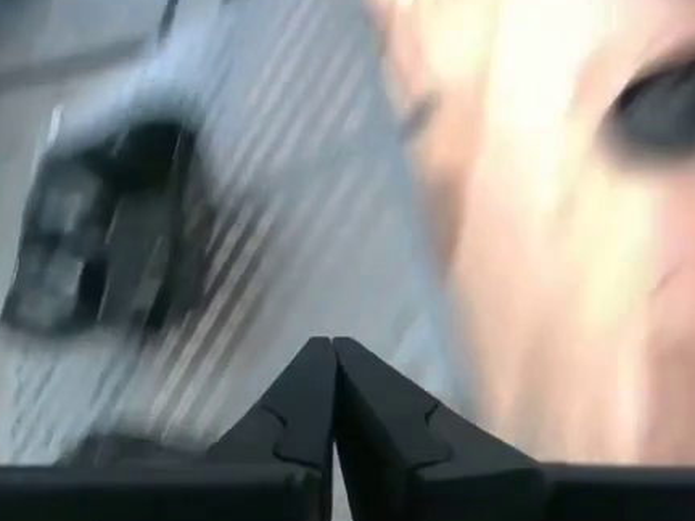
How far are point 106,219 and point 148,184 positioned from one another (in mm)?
28

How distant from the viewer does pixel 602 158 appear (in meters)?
0.287

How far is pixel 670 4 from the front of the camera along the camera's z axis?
30.0 centimetres

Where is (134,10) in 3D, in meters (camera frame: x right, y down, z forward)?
(-0.955, -1.122, 2.253)

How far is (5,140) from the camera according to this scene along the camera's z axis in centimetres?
241.0

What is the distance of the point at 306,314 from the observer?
174 mm

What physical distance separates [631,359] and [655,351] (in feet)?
0.033

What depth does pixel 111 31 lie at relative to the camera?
2289 mm

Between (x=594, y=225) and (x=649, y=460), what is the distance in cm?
11.1

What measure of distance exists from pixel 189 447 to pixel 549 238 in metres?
0.207

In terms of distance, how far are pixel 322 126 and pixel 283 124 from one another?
0.019m

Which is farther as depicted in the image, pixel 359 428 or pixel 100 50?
pixel 100 50

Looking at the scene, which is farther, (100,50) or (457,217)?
(100,50)

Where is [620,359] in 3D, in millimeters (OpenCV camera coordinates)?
(124, 46, 253)

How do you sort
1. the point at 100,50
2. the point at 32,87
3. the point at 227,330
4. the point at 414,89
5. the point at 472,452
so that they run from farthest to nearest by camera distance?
the point at 32,87 > the point at 100,50 > the point at 414,89 > the point at 227,330 > the point at 472,452

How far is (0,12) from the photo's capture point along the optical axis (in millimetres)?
2958

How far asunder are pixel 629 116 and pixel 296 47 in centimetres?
18.1

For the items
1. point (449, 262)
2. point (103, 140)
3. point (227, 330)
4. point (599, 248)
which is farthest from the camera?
point (449, 262)

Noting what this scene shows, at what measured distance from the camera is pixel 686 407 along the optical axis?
236 mm

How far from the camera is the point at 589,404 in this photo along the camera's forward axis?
9.89 inches

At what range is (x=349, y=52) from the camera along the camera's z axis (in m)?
0.204

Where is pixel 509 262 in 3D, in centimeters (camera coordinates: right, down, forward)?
(8.5, 0.2, 28.9)
